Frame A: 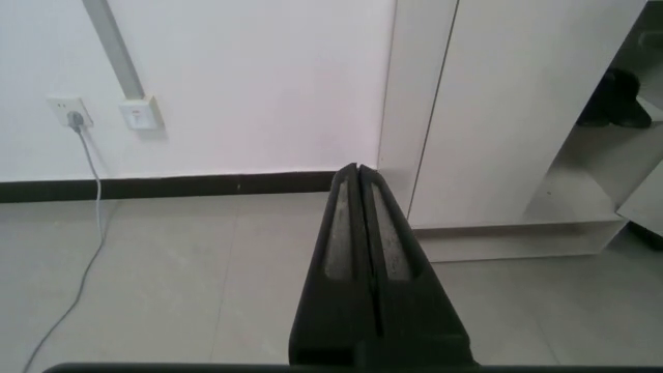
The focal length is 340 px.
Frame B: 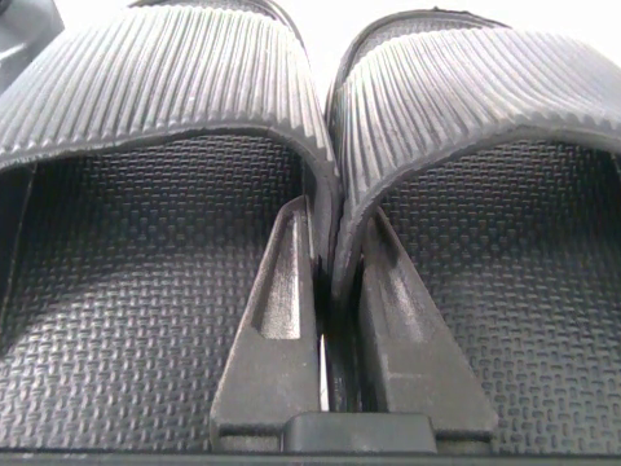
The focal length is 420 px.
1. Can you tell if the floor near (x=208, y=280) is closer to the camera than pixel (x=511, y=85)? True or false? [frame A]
False.
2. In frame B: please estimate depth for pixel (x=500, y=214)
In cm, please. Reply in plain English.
Its depth is about 12.8 cm.
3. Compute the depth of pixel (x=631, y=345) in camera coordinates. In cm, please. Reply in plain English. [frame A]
Close to 54.3 cm.
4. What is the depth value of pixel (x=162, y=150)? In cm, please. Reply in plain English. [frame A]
It's about 66.2 cm away.
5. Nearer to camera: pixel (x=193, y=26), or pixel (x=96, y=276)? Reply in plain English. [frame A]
Pixel (x=193, y=26).
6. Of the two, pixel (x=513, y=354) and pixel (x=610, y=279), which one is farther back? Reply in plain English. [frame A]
I think pixel (x=610, y=279).
